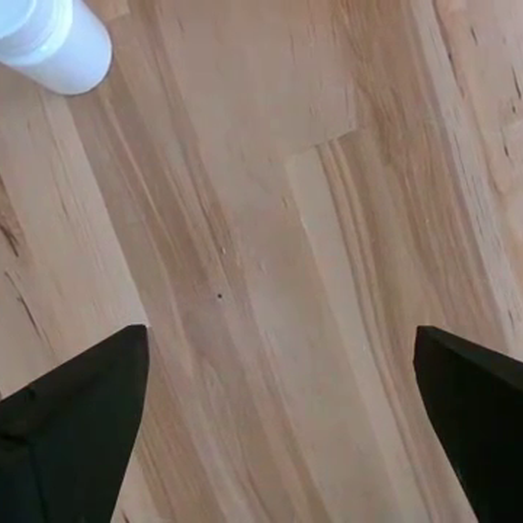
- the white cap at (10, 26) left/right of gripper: left
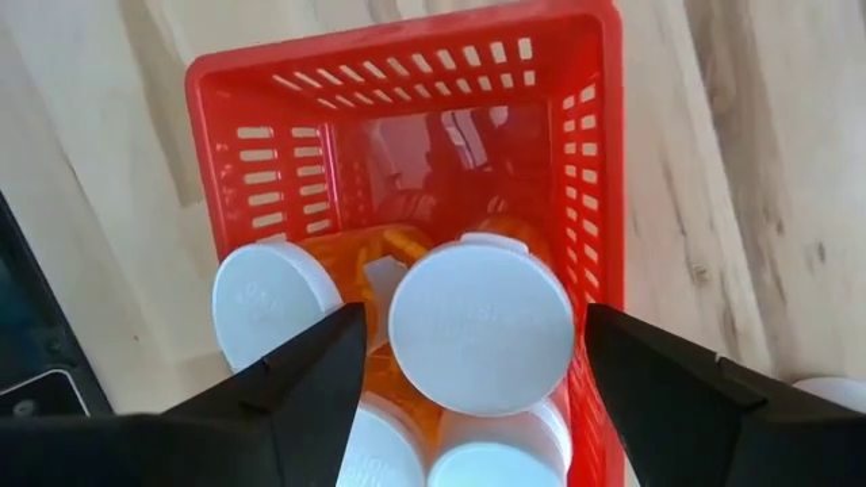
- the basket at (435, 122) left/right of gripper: left
